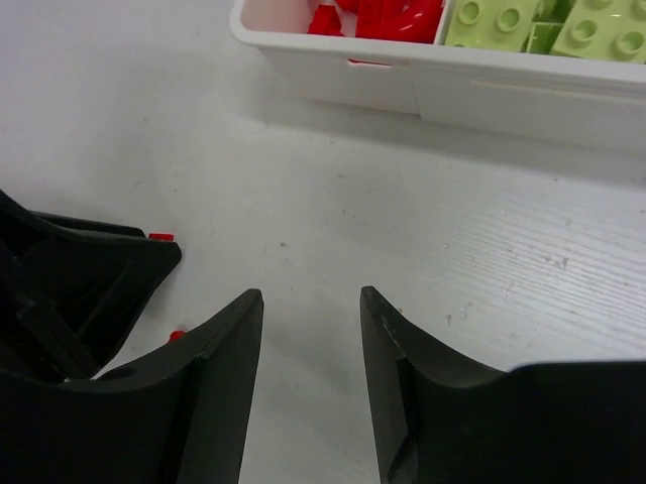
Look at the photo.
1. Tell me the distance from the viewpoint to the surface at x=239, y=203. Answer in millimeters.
230
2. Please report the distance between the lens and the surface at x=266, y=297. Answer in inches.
8.4
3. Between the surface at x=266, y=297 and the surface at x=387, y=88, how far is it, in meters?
0.121
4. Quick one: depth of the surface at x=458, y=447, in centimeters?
5.4
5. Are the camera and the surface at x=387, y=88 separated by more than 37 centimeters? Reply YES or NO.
NO
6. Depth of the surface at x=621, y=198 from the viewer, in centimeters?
17.7
